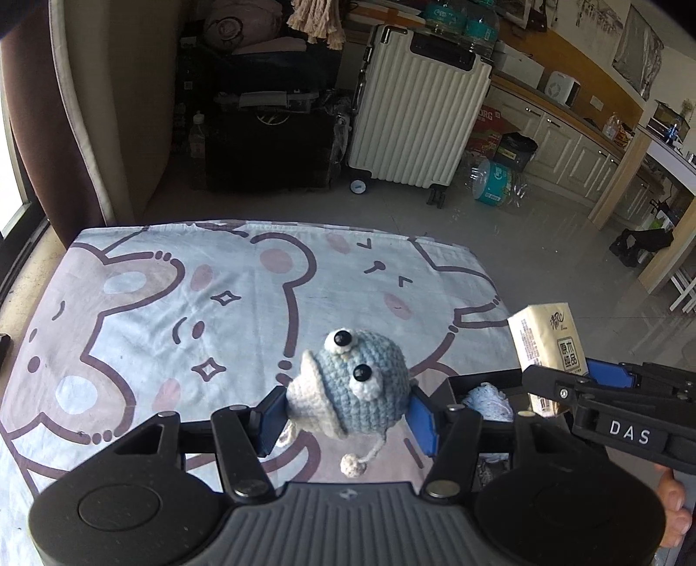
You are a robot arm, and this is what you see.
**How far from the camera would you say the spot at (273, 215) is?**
79.1 cm

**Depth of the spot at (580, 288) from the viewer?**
94.1 cm

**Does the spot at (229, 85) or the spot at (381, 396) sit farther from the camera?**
the spot at (229, 85)

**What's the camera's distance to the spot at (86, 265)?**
36.1 cm

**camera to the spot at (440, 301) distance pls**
45.2 cm

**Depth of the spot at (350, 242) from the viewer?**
48.5 cm

